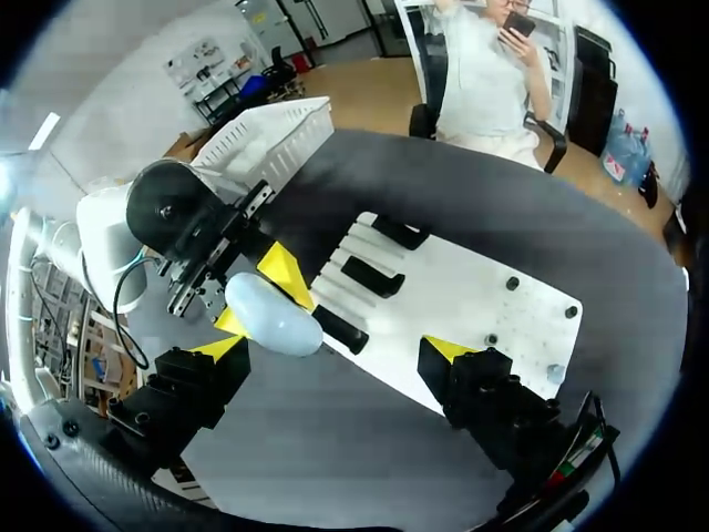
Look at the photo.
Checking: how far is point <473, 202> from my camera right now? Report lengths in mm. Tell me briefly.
255mm from the camera.
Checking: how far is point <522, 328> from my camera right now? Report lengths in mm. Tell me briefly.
167mm from the camera.
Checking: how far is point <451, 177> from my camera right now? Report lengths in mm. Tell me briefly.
284mm from the camera.
